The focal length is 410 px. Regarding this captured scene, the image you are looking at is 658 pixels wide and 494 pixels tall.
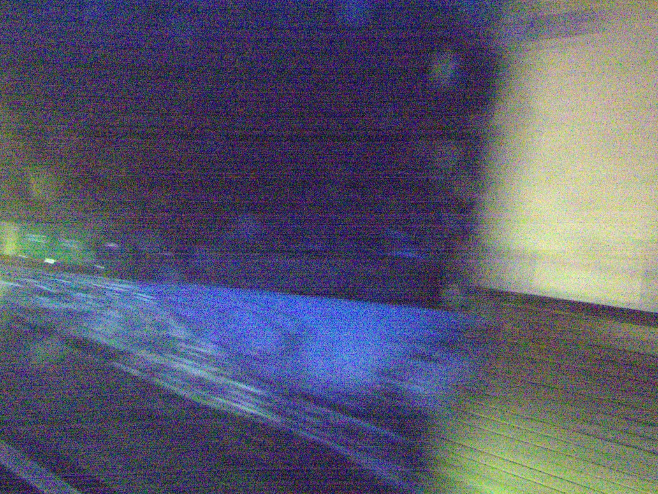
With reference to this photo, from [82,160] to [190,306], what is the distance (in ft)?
40.4

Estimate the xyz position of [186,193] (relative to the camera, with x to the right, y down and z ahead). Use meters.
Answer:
(-5.63, -2.02, 15.91)

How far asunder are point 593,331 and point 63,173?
56.4 feet

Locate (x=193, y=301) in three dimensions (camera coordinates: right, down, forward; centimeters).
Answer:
(-316, 123, 936)

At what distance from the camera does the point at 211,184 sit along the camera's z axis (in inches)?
667

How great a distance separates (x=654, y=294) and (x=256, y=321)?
621 centimetres

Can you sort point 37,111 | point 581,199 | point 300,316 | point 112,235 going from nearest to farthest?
point 581,199, point 300,316, point 112,235, point 37,111

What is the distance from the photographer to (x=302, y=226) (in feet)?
47.7

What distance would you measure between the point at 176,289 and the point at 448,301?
8518 mm

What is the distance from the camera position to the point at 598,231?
3.19 meters

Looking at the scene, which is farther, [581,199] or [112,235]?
[112,235]

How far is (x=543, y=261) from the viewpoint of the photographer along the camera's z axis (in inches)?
132

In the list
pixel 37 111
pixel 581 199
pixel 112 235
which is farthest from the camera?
pixel 37 111

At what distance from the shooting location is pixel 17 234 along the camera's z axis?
13634 mm

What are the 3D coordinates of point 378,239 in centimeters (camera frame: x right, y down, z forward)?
(166, -22, 1352)

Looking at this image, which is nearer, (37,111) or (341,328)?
(341,328)

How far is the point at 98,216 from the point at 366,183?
1032 cm

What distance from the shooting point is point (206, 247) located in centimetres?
1400

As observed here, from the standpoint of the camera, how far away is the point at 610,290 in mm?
3131

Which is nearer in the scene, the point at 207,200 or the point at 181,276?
the point at 181,276

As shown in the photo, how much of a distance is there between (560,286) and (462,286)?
412 inches

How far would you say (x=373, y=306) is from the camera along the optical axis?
11.6 meters

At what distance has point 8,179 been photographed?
14941 mm
